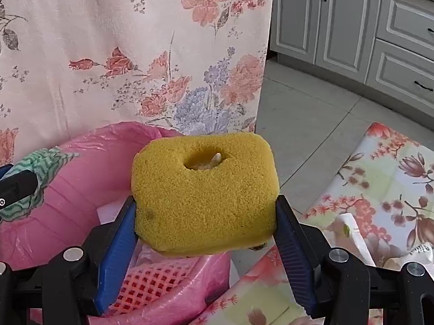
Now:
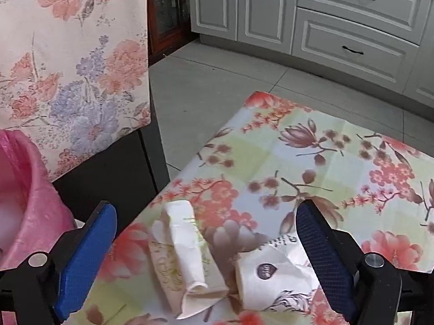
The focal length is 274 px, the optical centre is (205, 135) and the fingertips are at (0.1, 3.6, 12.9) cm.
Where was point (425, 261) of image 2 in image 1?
out of view
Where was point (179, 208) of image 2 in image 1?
[349, 220]
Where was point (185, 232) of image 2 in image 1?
[359, 240]
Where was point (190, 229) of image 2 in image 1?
[359, 238]
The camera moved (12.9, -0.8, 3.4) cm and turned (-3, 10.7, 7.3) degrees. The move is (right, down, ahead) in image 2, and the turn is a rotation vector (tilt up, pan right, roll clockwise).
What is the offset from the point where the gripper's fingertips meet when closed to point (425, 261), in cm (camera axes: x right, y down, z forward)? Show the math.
Same point in image 1: out of view, so can't triangulate
Depth by eye ≈ 19.7 cm
Right of the camera ≈ 23.4 cm
Down from the camera ≈ 13.4 cm
From the fingertips = (right, down, depth) - fingertips = (23.4, 13.4, 19.7) - (0.1, 3.6, 12.9) = (23.3, 9.8, 6.8) cm
If I closed now, would that point be between the fingertips? no
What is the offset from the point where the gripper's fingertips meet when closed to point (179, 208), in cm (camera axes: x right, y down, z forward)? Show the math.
Same point in image 1: (349, 220)
Lens distortion: too large to triangulate
Depth by eye ≈ 22.8 cm
Right of the camera ≈ -2.3 cm
Down from the camera ≈ 6.3 cm
From the fingertips = (right, down, depth) - fingertips = (-2.3, 6.3, 22.8) - (0.1, 3.6, 12.9) = (-2.4, 2.7, 9.9) cm
If I closed now, would that point be between the fingertips? no
